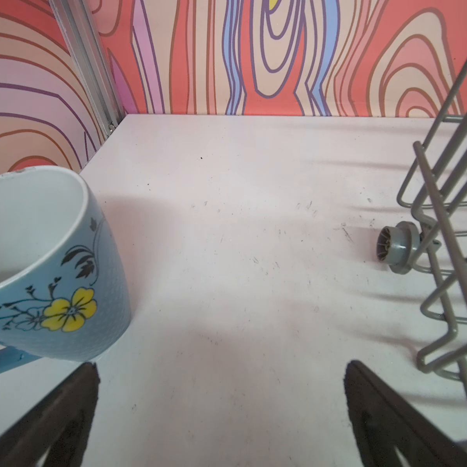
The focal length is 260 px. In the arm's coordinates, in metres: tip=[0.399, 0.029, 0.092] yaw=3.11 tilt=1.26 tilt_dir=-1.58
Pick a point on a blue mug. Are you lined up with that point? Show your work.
Blue mug: at (38, 265)
Going straight down, the gripper lands at: (227, 429)
Gap right in the picture ≈ -0.071 m
Gap up in the picture ≈ 0.034 m
Picture right, in the arm's axes = (cos(yaw), sin(yaw)) = (cos(3.11), sin(3.11)) = (-1.000, 0.032)
Picture up, in the arm's axes = (-sin(yaw), cos(yaw)) = (-0.032, -1.000)
Move = gap right × picture right + gap up × picture up = -0.071 × (-1.000, 0.032) + 0.034 × (-0.032, -1.000) = (0.070, -0.036) m
Target = tip + move = (0.399, 0.029) + (0.070, -0.036) = (0.469, -0.007) m
Distance to move = √(0.070² + (-0.036)²) = 0.079 m
Lined up (within 0.02 m)? 0.079 ≥ 0.02, so no
